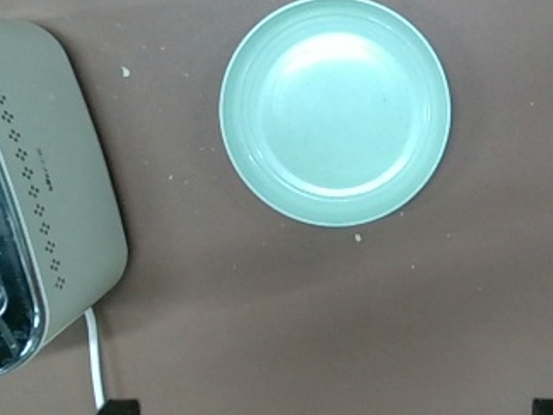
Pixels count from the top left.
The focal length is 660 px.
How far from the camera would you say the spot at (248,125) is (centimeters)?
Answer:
approximately 58.6 cm
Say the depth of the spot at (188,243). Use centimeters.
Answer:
approximately 62.9 cm
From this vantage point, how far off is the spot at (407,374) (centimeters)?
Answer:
approximately 62.8 cm
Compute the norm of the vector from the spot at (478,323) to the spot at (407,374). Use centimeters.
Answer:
approximately 8.4 cm
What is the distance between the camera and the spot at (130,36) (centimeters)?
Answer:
approximately 59.6 cm
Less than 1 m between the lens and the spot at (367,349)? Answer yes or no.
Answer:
yes
